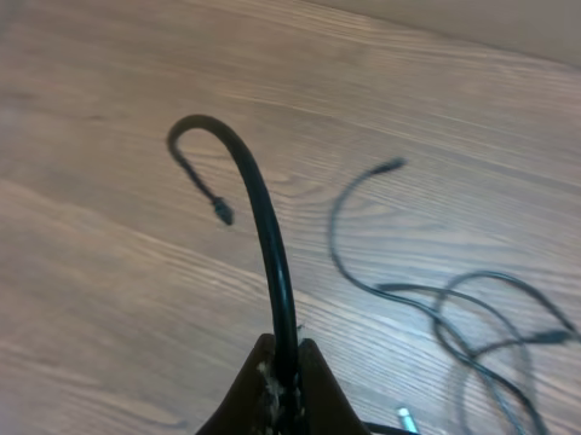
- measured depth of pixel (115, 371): 41 centimeters
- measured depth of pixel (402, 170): 46 centimeters
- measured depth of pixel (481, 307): 41 centimeters
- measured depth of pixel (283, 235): 45 centimeters
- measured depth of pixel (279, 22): 53 centimeters
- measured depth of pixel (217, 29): 54 centimeters
